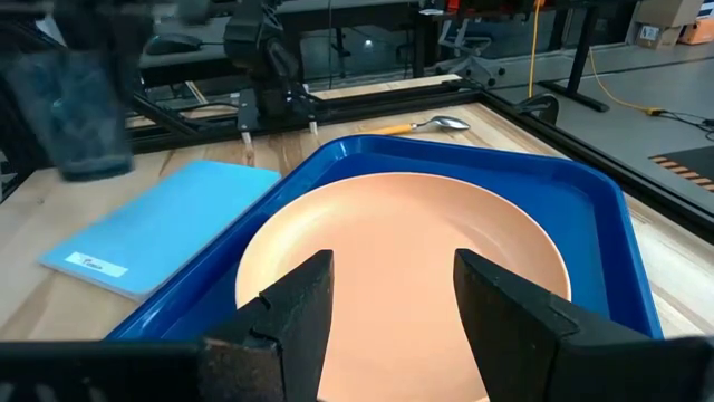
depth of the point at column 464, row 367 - 24 centimeters
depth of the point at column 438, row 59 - 350 centimeters
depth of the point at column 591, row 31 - 278 centimeters
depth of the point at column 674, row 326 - 26 centimeters
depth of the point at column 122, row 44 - 33 centimeters
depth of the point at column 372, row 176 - 39 centimeters
